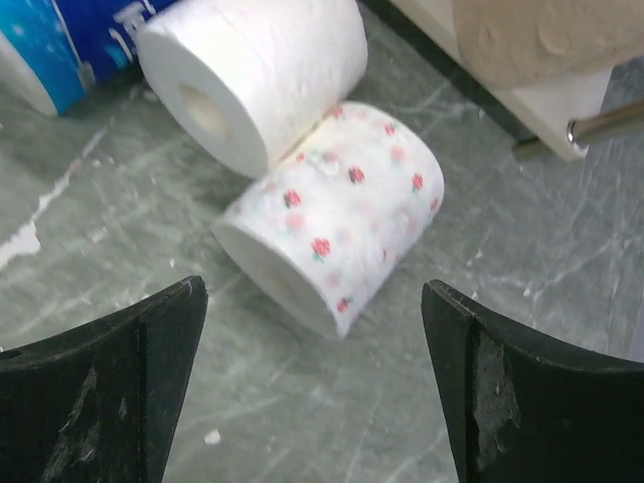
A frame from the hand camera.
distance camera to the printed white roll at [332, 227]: 0.208 m
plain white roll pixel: [253, 76]
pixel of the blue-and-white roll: [69, 39]
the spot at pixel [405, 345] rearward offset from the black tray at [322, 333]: no black tray in view
